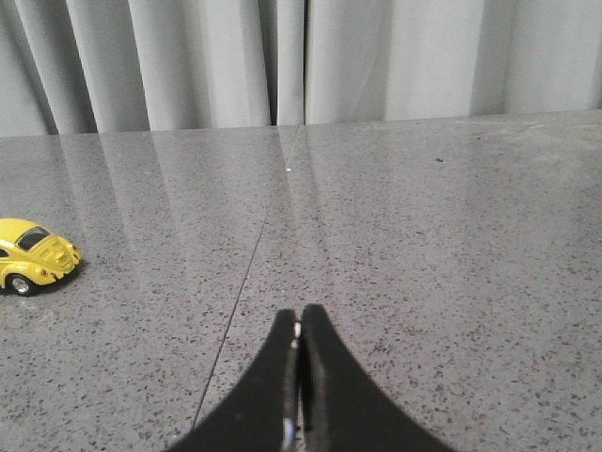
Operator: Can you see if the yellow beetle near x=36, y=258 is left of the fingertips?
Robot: Yes.
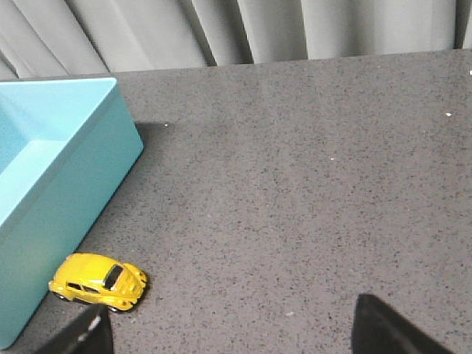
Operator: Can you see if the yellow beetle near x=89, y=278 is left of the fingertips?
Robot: Yes.
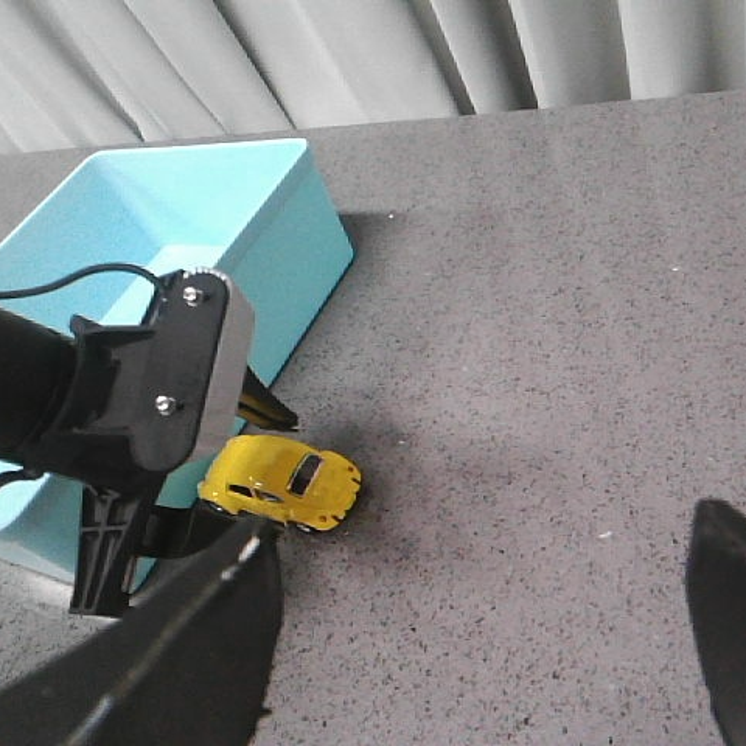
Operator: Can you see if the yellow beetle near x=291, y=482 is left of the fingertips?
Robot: Yes.
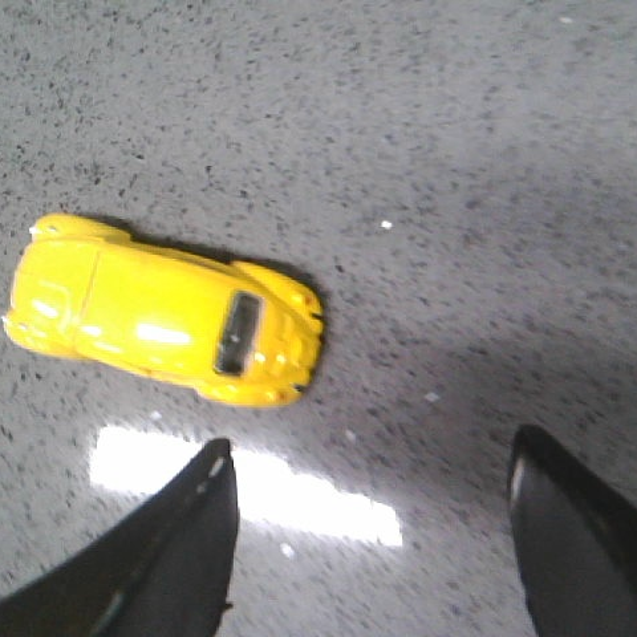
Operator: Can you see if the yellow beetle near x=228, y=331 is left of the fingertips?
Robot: Yes.
